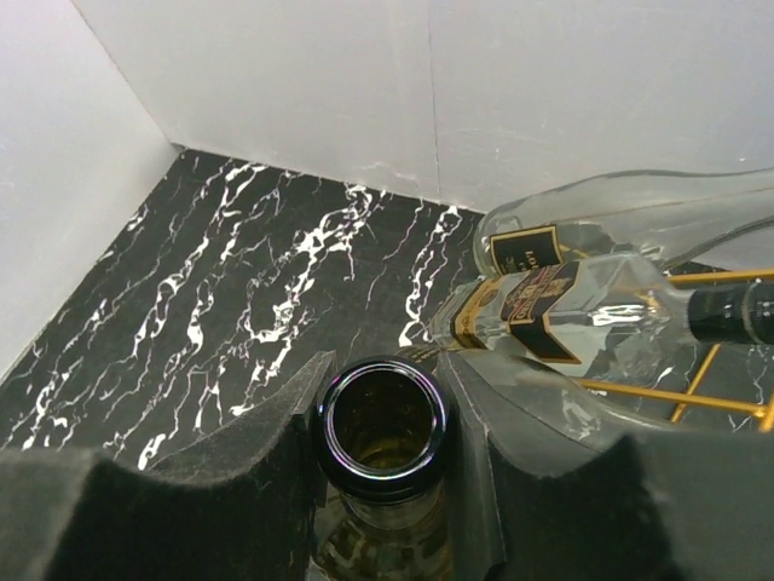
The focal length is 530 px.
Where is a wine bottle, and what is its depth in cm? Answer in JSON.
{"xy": [662, 214], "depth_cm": 33.2}
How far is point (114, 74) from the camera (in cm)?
62.5
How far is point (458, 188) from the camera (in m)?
0.553
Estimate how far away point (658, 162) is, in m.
0.431
